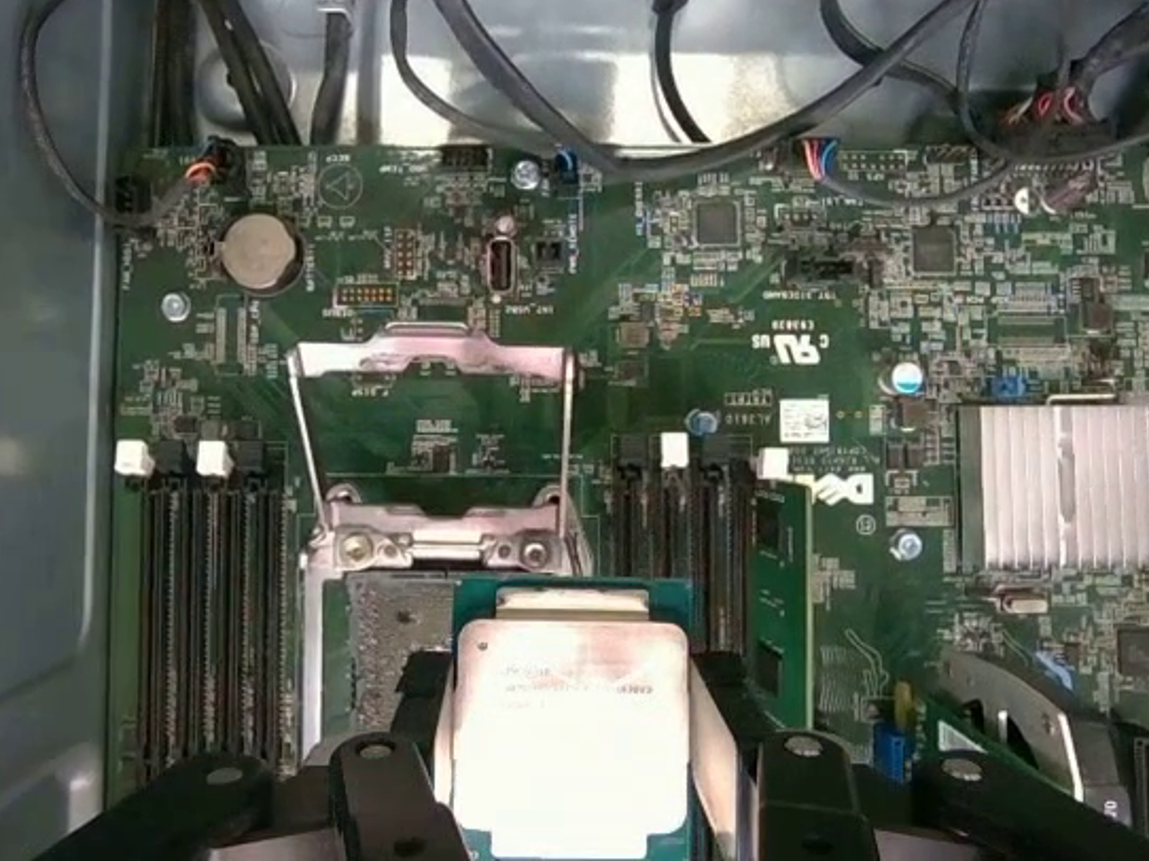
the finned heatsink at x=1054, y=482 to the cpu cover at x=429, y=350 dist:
6 inches
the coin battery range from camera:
9 inches
